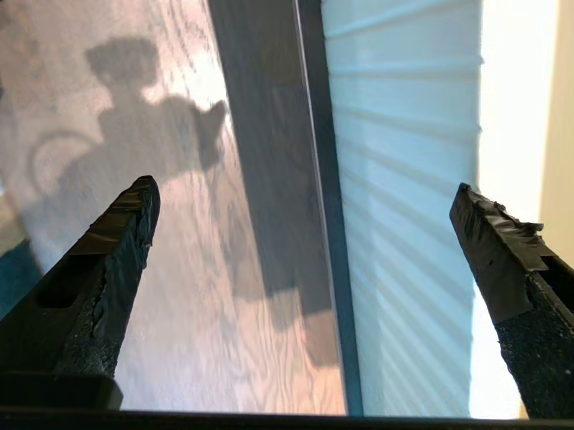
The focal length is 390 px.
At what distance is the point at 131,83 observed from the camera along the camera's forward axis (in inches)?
18.59

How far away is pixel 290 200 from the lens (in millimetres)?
567

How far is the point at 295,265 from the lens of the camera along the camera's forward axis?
23.76 inches

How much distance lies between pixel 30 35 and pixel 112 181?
0.190 meters

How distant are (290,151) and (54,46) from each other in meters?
0.316

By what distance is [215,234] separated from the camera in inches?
22.02

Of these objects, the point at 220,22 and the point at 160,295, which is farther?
the point at 160,295

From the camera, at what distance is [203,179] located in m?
0.529

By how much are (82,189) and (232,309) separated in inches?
11.11

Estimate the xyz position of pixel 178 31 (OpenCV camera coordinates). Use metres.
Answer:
(-0.133, -0.224, 0.465)

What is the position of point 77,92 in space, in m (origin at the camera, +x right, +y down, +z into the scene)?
(-0.258, -0.150, 0.463)

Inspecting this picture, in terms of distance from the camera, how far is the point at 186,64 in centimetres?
47.8

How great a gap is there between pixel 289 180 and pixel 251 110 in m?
0.112

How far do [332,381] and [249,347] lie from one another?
177mm

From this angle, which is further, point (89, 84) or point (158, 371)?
point (158, 371)

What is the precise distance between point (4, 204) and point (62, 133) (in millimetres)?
122

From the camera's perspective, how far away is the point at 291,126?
1.744 ft

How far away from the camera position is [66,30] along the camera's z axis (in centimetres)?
44.0

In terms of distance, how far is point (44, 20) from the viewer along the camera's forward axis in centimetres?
43.2

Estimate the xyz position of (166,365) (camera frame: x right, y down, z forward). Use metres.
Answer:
(-0.195, 0.243, 0.614)

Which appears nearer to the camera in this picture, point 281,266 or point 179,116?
point 179,116
